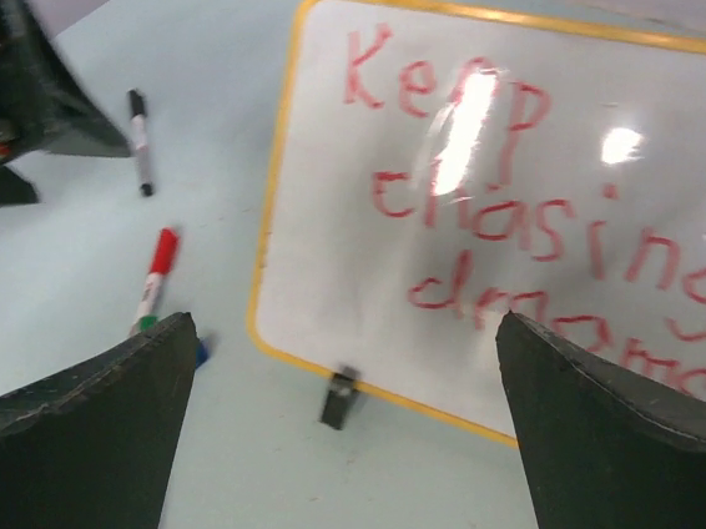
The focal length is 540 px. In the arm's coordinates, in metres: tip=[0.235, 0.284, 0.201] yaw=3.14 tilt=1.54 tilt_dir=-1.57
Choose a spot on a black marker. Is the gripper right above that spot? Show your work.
Black marker: pixel (137, 105)
Going straight down, the gripper lands at: (389, 499)
Offset right in the picture ≈ -0.221 m
Offset up in the picture ≈ 0.354 m
Picture right, in the arm's axes = (cos(yaw), sin(yaw)) = (cos(3.14), sin(3.14)) = (-1.000, 0.002)
Picture up, in the arm's axes = (-sin(yaw), cos(yaw)) = (-0.002, -1.000)
Move = offset right * picture right + offset up * picture up = -0.221 * (-1.000, 0.002) + 0.354 * (-0.002, -1.000) = (0.220, -0.354) m
New position = tip + move = (0.235, 0.284) + (0.220, -0.354) = (0.455, -0.070) m
Distance to move = sqrt(0.220^2 + (-0.354)^2) = 0.417 m
Lined up (within 0.02 m)? 0.417 >= 0.02, so no
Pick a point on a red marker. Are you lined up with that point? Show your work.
Red marker: pixel (167, 240)
Going straight down, the gripper lands at: (389, 499)
Offset right in the picture ≈ -0.158 m
Offset up in the picture ≈ 0.187 m
Picture right, in the arm's axes = (cos(yaw), sin(yaw)) = (cos(3.14), sin(3.14)) = (-1.000, 0.002)
Picture up, in the arm's axes = (-sin(yaw), cos(yaw)) = (-0.002, -1.000)
Move = offset right * picture right + offset up * picture up = -0.158 * (-1.000, 0.002) + 0.187 * (-0.002, -1.000) = (0.158, -0.187) m
New position = tip + move = (0.235, 0.284) + (0.158, -0.187) = (0.393, 0.097) m
Distance to move = sqrt(0.158^2 + (-0.187)^2) = 0.245 m
Lined up (within 0.02 m)? 0.245 >= 0.02, so no
